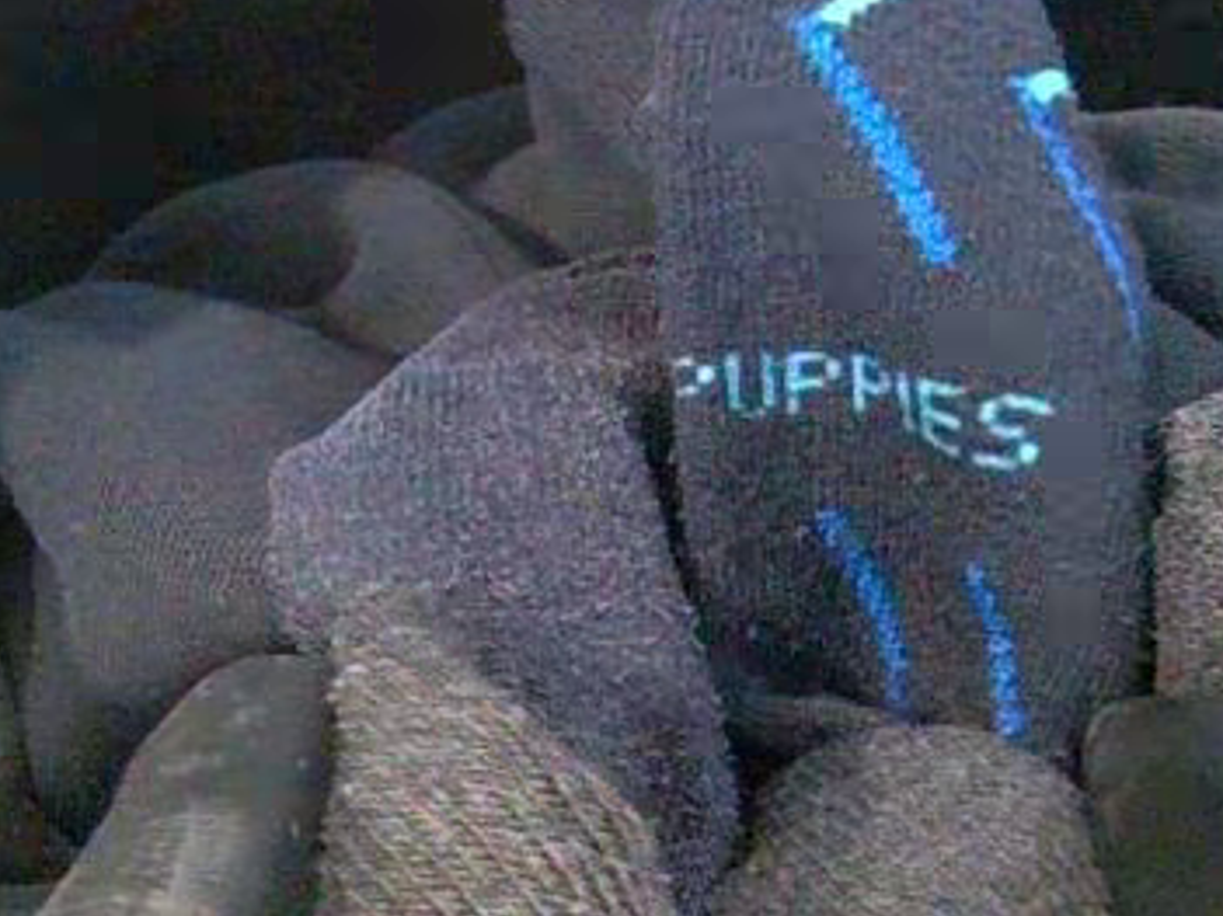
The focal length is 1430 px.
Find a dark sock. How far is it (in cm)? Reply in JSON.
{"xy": [879, 276], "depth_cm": 9.8}
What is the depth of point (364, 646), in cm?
9.3
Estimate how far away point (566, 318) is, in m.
0.11
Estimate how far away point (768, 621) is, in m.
0.10
